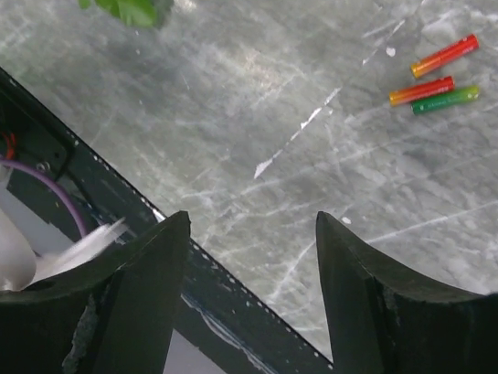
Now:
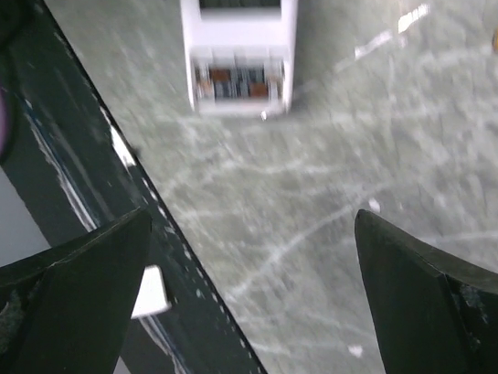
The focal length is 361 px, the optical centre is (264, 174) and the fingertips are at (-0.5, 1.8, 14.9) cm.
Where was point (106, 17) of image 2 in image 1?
[124, 137]
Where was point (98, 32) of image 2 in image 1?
[121, 148]
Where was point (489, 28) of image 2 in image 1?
[384, 91]
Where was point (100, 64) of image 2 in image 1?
[130, 169]
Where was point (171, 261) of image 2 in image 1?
[221, 287]
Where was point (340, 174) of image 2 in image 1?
[317, 205]
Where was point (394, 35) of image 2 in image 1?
[323, 109]
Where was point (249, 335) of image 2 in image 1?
[291, 322]
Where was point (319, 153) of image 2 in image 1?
[298, 195]
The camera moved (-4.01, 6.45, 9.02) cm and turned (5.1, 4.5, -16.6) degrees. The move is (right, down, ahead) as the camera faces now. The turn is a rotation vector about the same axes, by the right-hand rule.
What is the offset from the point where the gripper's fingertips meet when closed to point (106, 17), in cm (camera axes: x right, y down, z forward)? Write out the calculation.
In image 1: (124, 137)
Lens distortion: small
Corrected for the turn = (124, 137) rotated by (-5.1, -4.5, 16.6) degrees = (105, 125)
Disparity in y = 125 - 17 = 108 px
Pixels from centre = 125 - 174 = -49 px
Depth = (focal length · move down - pixels from centre · move ahead) / disparity = (361 · 6.45 - (-49) · 9.02) / 108 = (2328.45 - (-441.98)) / 108 = 2770.43 / 108 = 25.7 cm
Right of the camera ≈ -11.3 cm
Down from the camera ≈ -11.3 cm
From the fingertips = (right, down, depth) - fingertips = (-11.3, -11.3, 25.7) - (-0.5, 1.8, 14.9) = (-10.8, -13.1, 10.8) cm
Is that point where the fingertips would close? no
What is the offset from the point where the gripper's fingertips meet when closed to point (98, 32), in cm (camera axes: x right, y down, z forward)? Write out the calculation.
In image 1: (121, 148)
Lens distortion: small
Corrected for the turn = (121, 148) rotated by (-5.1, -4.5, 16.6) degrees = (98, 134)
Disparity in y = 134 - 32 = 102 px
Pixels from centre = 134 - 174 = -40 px
Depth = (focal length · move down - pixels from centre · move ahead) / disparity = (361 · 6.45 - (-40) · 9.02) / 102 = (2328.45 - (-360.8)) / 102 = 2689.25 / 102 = 26.4 cm
Right of the camera ≈ -12.3 cm
Down from the camera ≈ -10.5 cm
From the fingertips = (right, down, depth) - fingertips = (-12.3, -10.5, 26.4) - (-0.5, 1.8, 14.9) = (-11.8, -12.3, 11.5) cm
Is that point where the fingertips would close? no
